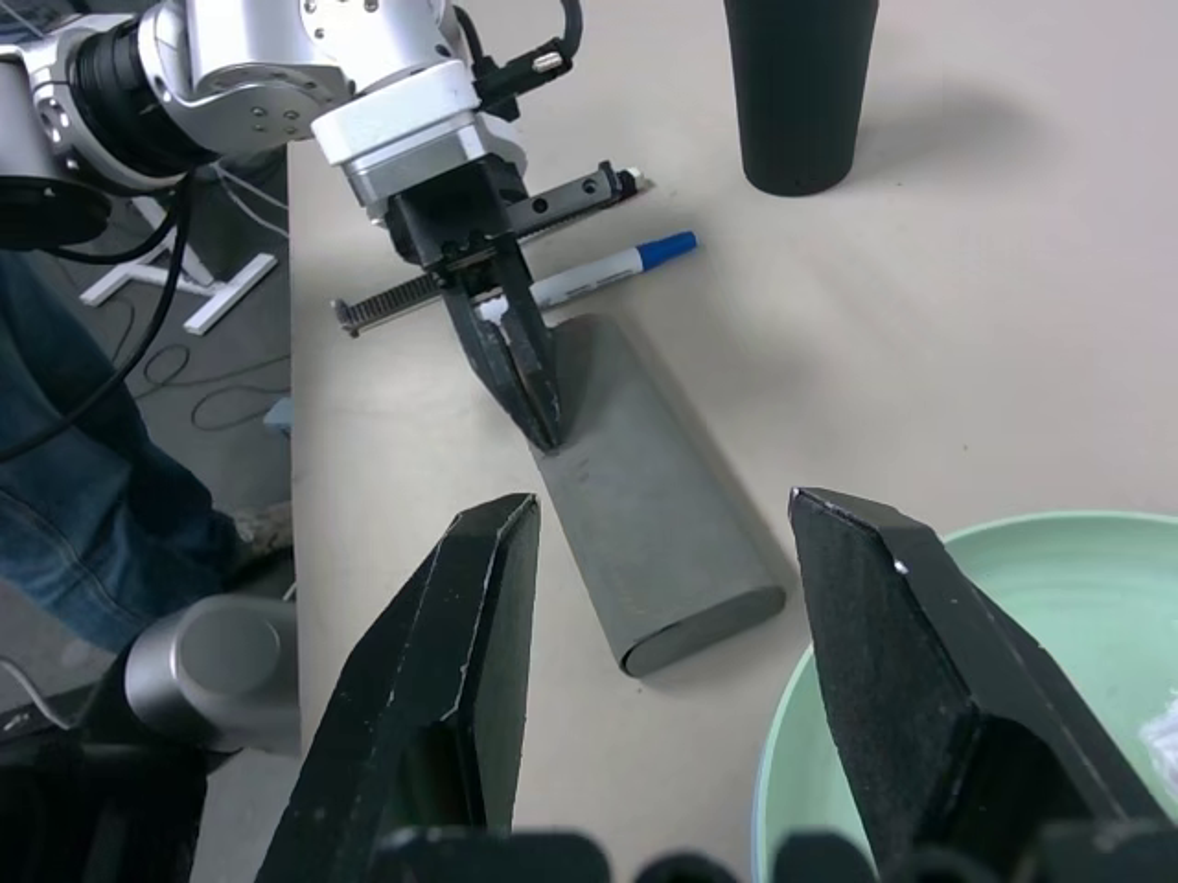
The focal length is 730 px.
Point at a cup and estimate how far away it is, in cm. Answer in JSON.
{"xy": [801, 91], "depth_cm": 33.6}
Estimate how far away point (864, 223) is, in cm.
36.0
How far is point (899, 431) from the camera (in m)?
0.28
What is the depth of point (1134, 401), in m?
0.27
